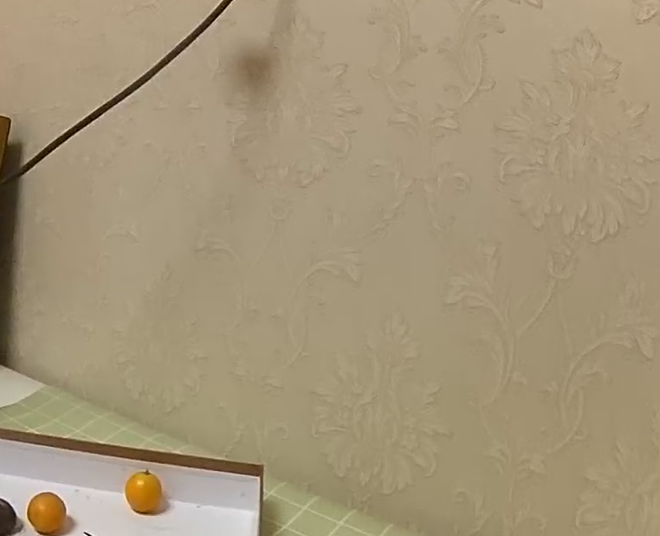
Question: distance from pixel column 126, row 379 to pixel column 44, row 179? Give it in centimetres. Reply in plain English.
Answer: A straight line from pixel column 126, row 379 to pixel column 44, row 179 would be 28.1 cm long.

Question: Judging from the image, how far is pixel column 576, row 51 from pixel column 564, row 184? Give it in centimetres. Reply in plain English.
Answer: Pixel column 564, row 184 lies at a distance from pixel column 576, row 51 of about 11.3 cm.

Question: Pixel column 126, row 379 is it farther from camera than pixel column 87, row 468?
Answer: yes

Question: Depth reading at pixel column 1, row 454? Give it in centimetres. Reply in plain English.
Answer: The camera sees pixel column 1, row 454 at a depth of 51.4 cm.

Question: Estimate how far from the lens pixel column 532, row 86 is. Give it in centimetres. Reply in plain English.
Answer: Pixel column 532, row 86 sits 51.1 cm from the camera.

